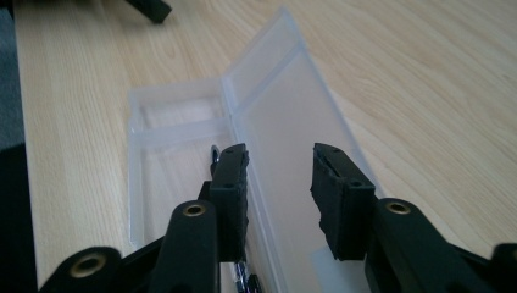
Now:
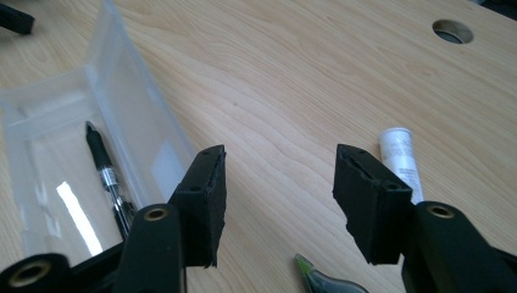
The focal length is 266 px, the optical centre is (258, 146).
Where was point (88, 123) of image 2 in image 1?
[214, 148]
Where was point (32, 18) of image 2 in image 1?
[169, 9]
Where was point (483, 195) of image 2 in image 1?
out of view
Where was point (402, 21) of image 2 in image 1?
out of view
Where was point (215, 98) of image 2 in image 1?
[362, 152]
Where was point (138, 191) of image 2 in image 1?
[264, 257]
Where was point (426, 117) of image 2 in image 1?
out of view
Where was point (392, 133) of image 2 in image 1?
out of view
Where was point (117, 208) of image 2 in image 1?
[242, 282]
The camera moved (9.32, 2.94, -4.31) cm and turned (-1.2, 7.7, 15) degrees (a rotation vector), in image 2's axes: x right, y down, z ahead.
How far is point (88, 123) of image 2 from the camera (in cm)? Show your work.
In image 1: (214, 148)
Lens distortion: small
With the camera's turn undone = (214, 148) rotated by (1.2, -7.7, -15) degrees = (178, 159)
Disparity in x = 178 − 88 = 90 px
Pixels from centre = 178 − 258 = -80 px
Depth = (focal length × move right − pixels from centre × move ahead) / disparity = (266 × 9.32 − (-80) × (-4.31)) / 90 = (2479.12 − 344.8) / 90 = 2134.32 / 90 = 23.7 cm
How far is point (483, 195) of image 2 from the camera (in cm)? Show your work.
In image 1: out of view, so can't triangulate
Estimated depth ≈ 21.7 cm
